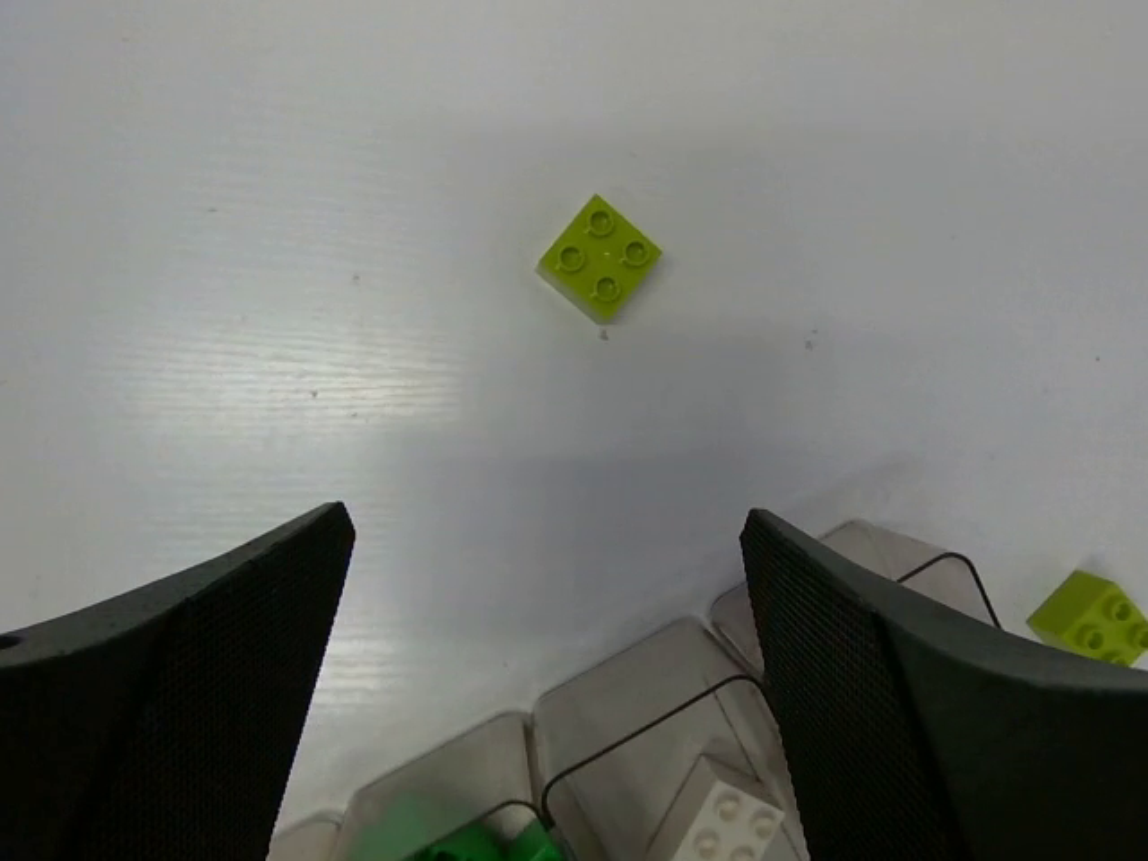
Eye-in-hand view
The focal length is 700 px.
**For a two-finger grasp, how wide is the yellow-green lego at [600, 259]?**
3 centimetres

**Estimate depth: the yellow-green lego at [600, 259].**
24 centimetres

